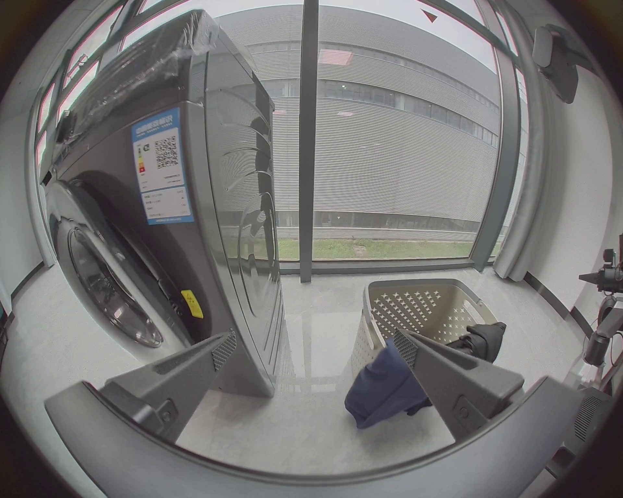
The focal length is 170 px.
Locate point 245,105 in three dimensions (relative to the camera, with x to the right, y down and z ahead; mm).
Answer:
(-107, -234, 212)

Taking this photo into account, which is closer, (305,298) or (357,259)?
(305,298)

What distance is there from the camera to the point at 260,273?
36.1 centimetres

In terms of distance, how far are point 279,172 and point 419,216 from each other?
924 millimetres

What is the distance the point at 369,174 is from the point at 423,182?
0.375m

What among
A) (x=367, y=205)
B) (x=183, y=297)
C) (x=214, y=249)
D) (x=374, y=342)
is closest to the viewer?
(x=214, y=249)

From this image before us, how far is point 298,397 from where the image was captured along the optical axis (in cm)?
45.2

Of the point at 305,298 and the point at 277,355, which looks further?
the point at 305,298

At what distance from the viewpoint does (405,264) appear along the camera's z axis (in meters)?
1.104

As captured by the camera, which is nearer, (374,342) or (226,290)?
(226,290)

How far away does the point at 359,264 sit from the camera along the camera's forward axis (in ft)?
3.583

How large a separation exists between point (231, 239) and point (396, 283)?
45.9cm

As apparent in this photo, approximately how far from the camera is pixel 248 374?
32.5 cm

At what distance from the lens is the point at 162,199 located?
0.134 m

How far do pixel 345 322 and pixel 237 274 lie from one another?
0.652 m

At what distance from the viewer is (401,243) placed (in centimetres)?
109.3

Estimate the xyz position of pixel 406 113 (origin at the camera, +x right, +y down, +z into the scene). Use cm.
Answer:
(52.8, -75.1, 70.2)

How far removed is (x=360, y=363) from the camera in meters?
0.444

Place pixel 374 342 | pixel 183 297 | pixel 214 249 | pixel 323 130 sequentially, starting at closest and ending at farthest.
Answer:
pixel 214 249, pixel 183 297, pixel 374 342, pixel 323 130

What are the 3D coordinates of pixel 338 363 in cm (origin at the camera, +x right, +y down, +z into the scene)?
(10.6, 43.9, 56.6)

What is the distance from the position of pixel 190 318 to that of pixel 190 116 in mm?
264

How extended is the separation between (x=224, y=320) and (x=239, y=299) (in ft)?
0.131

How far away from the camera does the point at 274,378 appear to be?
459mm
